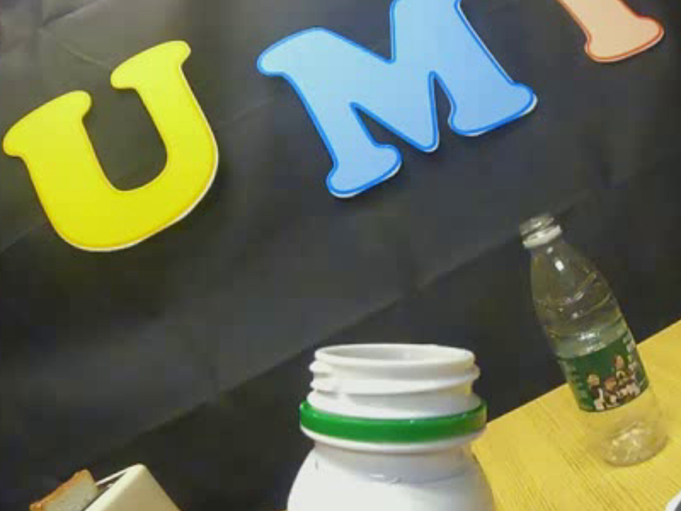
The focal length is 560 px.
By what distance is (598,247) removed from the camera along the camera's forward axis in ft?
2.472

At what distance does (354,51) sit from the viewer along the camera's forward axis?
78.8 centimetres

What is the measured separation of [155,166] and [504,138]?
499 millimetres

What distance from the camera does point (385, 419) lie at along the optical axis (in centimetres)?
9.3

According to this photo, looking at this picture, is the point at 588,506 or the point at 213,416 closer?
the point at 588,506

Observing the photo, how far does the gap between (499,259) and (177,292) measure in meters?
0.445

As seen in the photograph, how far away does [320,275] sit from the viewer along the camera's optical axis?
747 millimetres

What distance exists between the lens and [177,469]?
71.2 centimetres

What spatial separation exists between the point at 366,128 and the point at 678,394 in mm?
562

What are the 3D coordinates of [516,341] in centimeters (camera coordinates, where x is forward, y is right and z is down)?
(73.6, 24.3, 13.3)

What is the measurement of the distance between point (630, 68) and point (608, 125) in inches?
5.41

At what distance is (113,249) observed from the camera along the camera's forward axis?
75.0cm

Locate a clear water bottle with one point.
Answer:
(598, 346)

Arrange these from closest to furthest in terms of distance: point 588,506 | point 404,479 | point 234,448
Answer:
point 404,479 → point 588,506 → point 234,448

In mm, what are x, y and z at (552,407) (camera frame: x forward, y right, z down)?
(513, 213, 173)

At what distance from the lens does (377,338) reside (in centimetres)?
73.5

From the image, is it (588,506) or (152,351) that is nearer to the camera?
(588,506)

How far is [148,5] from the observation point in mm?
802
